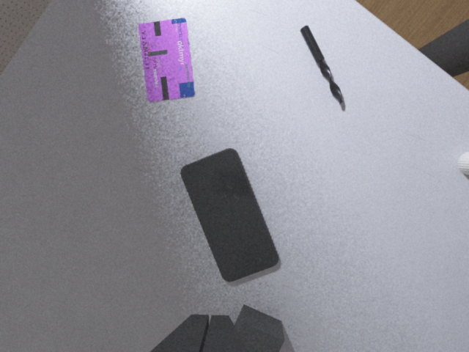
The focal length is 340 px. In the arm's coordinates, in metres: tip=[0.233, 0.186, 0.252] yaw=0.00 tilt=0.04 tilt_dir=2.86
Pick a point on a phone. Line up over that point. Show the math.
Phone: at (229, 215)
Spot straight below the gripper: (238, 212)
Gap right in the picture ≈ -0.009 m
Gap up in the picture ≈ -0.003 m
Picture right, in the arm's axes = (cos(yaw), sin(yaw)) = (cos(0.00), sin(0.00)) = (1.000, 0.000)
Picture up, in the arm's axes = (-sin(yaw), cos(yaw)) = (0.000, 1.000)
Move = gap right · picture right + gap up · picture up = -0.009 · (1.000, 0.000) + (-0.003) · (0.000, 1.000) = (-0.009, -0.003) m
Goal = tip + move = (0.233, 0.186) + (-0.009, -0.003) = (0.224, 0.183) m
Distance to move = √((-0.009)² + (-0.003)²) = 0.009 m
Lined up already (within 0.02 m)? 0.009 < 0.02, so yes
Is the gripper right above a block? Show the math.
Block: at (259, 331)
Spot straight below the gripper: (238, 212)
Gap right in the picture ≈ 0.027 m
Gap up in the picture ≈ -0.118 m
Picture right, in the arm's axes = (cos(yaw), sin(yaw)) = (cos(0.00), sin(0.00)) = (1.000, 0.000)
Picture up, in the arm's axes = (-sin(yaw), cos(yaw)) = (0.000, 1.000)
Move = gap right · picture right + gap up · picture up = 0.027 · (1.000, 0.000) + (-0.118) · (0.000, 1.000) = (0.027, -0.118) m
Goal = tip + move = (0.233, 0.186) + (0.027, -0.118) = (0.260, 0.068) m
Distance to move = √(0.027² + (-0.118)²) = 0.121 m
Lined up (within 0.02 m)? 0.121 ≥ 0.02, so no
